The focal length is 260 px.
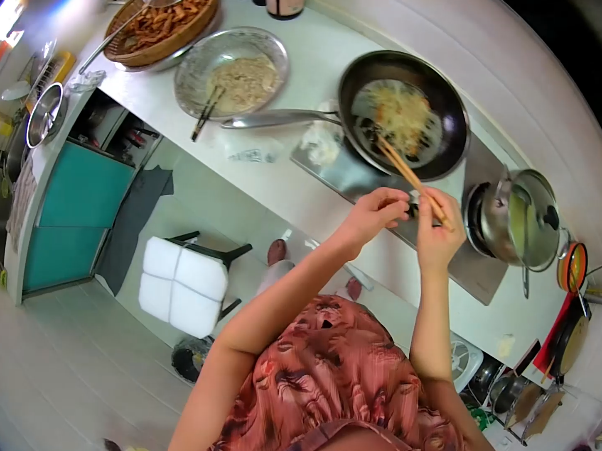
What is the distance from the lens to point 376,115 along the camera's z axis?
1.694 feet

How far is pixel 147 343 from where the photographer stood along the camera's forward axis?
4.180 ft

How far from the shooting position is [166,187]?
1.302 metres

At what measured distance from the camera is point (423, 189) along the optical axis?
1.088 ft

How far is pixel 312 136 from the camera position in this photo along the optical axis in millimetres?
559

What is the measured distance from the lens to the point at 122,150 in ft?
3.795

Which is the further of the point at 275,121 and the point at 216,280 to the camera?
the point at 216,280

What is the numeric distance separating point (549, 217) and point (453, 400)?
43.6 centimetres

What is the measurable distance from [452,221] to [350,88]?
0.357m

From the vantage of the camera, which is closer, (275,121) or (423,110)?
(275,121)

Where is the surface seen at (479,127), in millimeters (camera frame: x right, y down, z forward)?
(543, -309, 605)

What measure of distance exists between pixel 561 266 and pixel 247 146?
118.2 cm

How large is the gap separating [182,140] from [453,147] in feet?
2.177

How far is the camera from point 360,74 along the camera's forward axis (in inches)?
19.44

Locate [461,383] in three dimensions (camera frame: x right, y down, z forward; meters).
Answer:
(0.927, 0.941, 1.068)

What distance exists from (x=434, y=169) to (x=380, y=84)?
0.241 m

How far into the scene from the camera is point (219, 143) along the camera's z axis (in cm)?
57.2

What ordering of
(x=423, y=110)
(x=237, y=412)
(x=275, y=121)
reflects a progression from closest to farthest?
(x=237, y=412) < (x=275, y=121) < (x=423, y=110)

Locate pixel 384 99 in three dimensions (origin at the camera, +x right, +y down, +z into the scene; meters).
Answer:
(0.187, -0.292, 0.515)

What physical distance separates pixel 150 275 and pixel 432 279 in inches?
35.45

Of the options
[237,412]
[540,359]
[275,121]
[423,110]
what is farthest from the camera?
[540,359]

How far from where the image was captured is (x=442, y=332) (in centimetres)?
33.1
